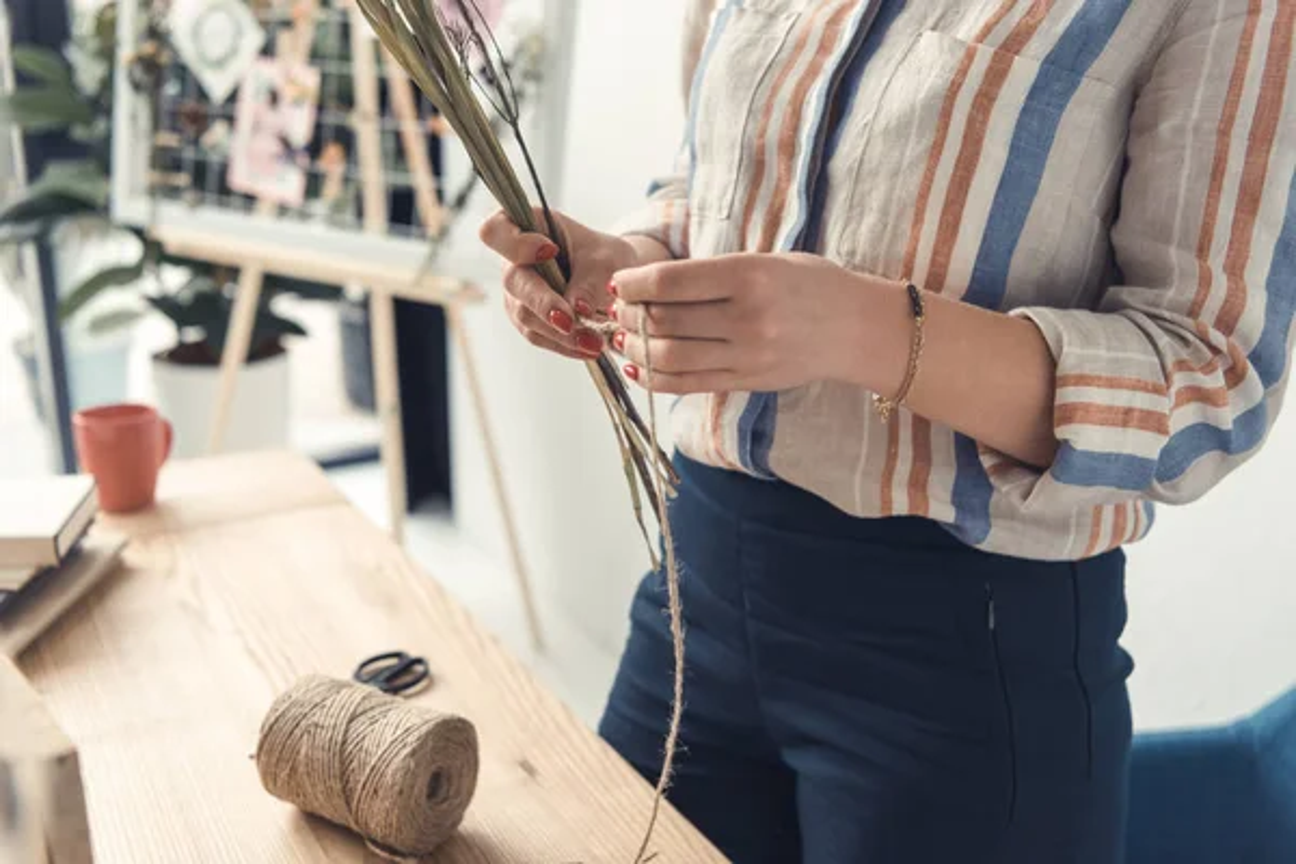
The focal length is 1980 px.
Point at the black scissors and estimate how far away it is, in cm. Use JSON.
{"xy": [394, 672], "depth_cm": 154.4}
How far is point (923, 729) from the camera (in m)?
1.407
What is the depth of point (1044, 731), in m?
1.394
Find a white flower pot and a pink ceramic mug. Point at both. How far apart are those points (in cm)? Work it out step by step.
White flower pot: at (245, 409), depth ≈ 317.1 cm
Pink ceramic mug: at (122, 452), depth ≈ 182.6 cm
Gap in the image plane ≈ 16.9 cm
Depth gap = 317.1 - 182.6 = 134.5 cm
Straight-line distance = sqrt(gap in the image plane^2 + depth gap^2) = sqrt(16.9^2 + 134.5^2) = 135.6 cm
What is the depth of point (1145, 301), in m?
1.329
